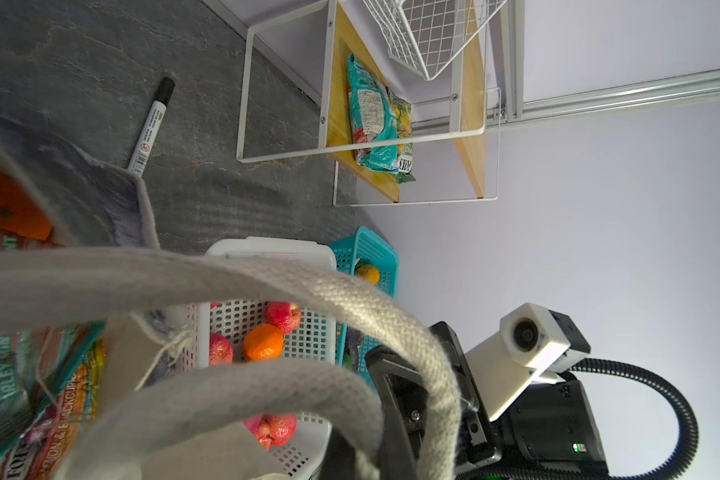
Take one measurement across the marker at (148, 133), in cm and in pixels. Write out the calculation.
Real span ≈ 12.2 cm
Endpoints: (133, 173), (170, 78)
Apparent span = √((170 - 133)² + (173 - 78)²) = 102 px
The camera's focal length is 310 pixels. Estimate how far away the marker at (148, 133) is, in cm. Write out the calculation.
Distance from the camera = focal length × real span / apparent span = 310 × 12.2 / 102 = 37.1 cm
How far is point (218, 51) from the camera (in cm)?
44.2
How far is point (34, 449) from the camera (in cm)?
20.0
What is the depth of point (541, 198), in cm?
69.7
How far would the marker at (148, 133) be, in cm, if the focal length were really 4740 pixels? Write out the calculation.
Distance from the camera = focal length × real span / apparent span = 4740 × 12.2 / 102 = 566.9 cm
